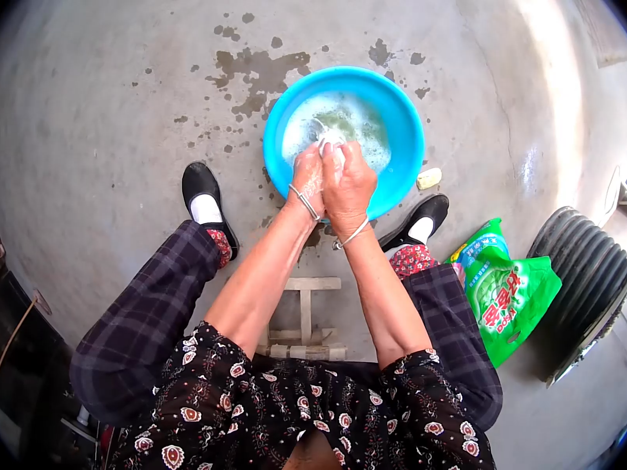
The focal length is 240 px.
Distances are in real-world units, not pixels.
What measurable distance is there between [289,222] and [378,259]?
12.1 centimetres

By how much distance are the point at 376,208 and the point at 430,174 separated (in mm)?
182

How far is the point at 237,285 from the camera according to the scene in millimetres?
263

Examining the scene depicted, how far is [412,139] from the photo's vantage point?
35.2cm

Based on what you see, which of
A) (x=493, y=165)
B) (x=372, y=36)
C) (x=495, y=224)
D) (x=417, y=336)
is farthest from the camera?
(x=495, y=224)

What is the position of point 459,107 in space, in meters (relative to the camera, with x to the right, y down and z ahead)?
(0.316, -0.274, 0.398)

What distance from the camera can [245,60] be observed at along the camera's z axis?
13.46 inches

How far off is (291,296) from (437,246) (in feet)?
1.34

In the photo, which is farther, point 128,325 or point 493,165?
point 493,165

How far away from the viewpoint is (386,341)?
29.5cm

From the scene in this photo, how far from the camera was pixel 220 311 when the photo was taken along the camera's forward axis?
25.1 centimetres

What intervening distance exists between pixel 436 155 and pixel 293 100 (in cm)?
32.7

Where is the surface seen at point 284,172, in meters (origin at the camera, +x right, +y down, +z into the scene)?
(-0.047, -0.101, 0.382)

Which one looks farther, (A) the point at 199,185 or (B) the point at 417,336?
(A) the point at 199,185

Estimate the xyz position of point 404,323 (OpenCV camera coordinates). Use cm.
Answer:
(11.8, 11.4, 28.4)

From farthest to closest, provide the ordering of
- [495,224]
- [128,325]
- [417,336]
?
[495,224] > [417,336] > [128,325]

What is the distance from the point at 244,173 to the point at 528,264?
2.063ft

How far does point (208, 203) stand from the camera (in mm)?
435

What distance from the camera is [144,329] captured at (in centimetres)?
21.6

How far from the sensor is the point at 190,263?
34.9 centimetres

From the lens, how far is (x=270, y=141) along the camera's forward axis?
0.34 metres

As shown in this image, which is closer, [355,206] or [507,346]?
[355,206]

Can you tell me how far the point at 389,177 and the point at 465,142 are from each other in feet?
0.77
